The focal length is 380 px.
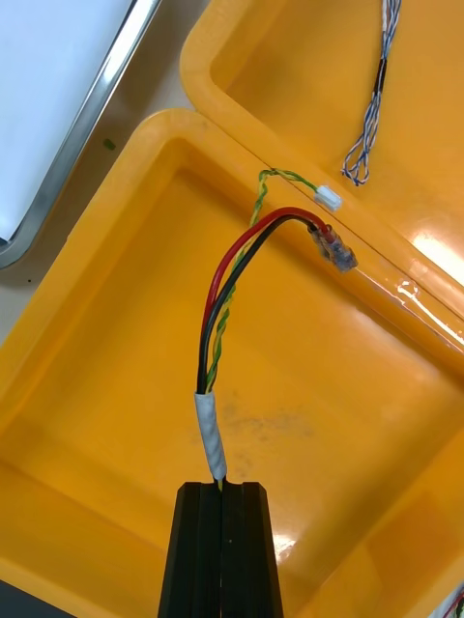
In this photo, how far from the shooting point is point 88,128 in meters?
0.225

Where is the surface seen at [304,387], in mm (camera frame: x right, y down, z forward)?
(62, 61, 295)

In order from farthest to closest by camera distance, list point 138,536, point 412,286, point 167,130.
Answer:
point 138,536, point 412,286, point 167,130

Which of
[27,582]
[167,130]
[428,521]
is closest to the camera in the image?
[167,130]

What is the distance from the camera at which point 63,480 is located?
302mm

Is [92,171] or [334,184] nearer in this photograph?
[334,184]

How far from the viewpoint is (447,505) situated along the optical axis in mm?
285

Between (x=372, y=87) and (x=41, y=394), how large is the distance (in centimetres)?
32.1

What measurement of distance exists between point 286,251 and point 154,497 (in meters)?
0.223

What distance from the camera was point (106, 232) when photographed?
20.3 cm

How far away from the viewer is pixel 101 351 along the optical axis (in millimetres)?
282

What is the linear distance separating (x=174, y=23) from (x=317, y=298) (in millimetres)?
206

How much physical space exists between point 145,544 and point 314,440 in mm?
166

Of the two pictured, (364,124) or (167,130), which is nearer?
(167,130)

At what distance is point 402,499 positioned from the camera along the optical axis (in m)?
0.319

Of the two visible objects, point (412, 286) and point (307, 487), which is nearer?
point (412, 286)

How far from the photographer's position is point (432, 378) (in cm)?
30.0

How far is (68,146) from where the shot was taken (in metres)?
0.231

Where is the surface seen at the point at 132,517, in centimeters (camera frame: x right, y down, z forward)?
(-7.5, 17.2, 31.2)

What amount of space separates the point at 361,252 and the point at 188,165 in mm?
123

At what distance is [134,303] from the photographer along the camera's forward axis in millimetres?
276

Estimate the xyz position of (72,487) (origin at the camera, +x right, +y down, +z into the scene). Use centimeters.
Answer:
(-12.2, 14.4, 30.4)

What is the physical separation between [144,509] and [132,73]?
325mm
